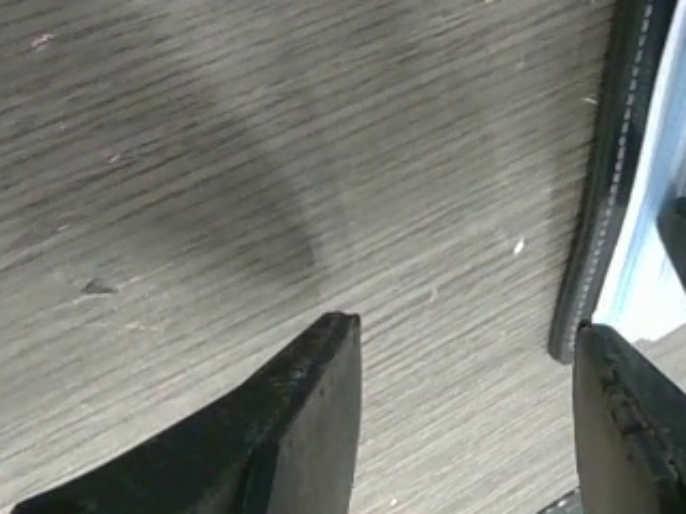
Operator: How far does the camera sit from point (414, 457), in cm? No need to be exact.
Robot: 21 cm
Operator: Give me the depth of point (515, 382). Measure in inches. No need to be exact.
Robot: 8 in
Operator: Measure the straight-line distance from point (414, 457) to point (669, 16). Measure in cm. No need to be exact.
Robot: 11 cm
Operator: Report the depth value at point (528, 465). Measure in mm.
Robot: 249 mm
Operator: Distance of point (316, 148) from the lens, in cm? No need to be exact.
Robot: 13 cm
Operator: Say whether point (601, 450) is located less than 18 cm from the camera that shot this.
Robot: Yes
